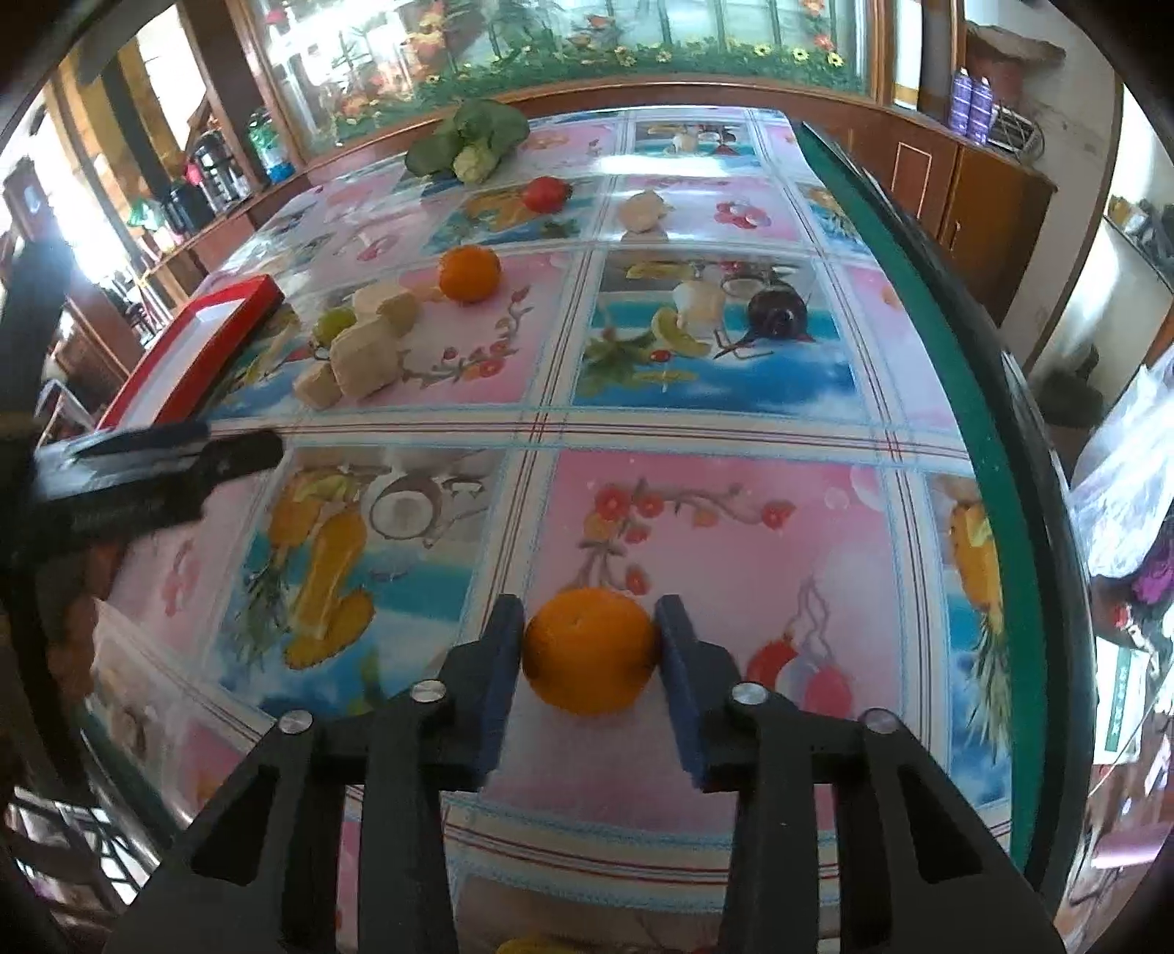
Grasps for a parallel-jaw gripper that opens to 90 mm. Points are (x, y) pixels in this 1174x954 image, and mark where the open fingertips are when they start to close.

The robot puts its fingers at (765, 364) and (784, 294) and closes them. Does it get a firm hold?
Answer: Yes

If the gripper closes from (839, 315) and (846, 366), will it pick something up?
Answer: No

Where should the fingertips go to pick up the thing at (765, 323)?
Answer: [[699, 314], [849, 349]]

